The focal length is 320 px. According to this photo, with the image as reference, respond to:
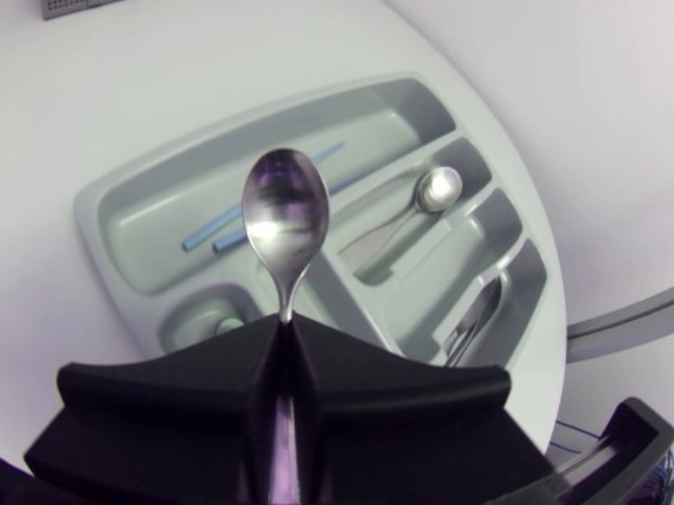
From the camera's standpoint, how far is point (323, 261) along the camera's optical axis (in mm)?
195

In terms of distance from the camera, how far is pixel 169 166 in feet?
0.579

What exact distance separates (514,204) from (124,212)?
367 millimetres

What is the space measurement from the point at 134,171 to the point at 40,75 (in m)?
0.195

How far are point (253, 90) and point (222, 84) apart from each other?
0.031m

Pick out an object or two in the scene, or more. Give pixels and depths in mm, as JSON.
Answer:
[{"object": "organizer", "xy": [141, 211], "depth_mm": 184}, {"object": "fork", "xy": [475, 312], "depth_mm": 304}, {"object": "spoon", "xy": [284, 223], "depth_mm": 100}]

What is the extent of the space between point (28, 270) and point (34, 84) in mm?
187

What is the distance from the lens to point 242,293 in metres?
0.172

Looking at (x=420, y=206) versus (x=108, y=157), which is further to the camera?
(x=420, y=206)

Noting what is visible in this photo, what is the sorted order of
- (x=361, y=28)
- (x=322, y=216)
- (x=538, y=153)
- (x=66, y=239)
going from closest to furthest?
1. (x=322, y=216)
2. (x=66, y=239)
3. (x=361, y=28)
4. (x=538, y=153)

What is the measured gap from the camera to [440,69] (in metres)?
0.494

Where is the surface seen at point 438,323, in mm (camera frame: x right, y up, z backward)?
(86, -59, -252)

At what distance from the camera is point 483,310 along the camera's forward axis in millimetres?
312

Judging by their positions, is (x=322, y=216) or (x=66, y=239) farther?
(x=66, y=239)

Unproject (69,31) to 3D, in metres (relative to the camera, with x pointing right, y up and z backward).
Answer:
(-0.282, 0.245, -0.189)

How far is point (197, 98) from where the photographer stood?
0.238 m

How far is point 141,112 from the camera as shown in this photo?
0.208 meters

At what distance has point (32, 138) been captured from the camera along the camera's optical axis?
0.154 meters
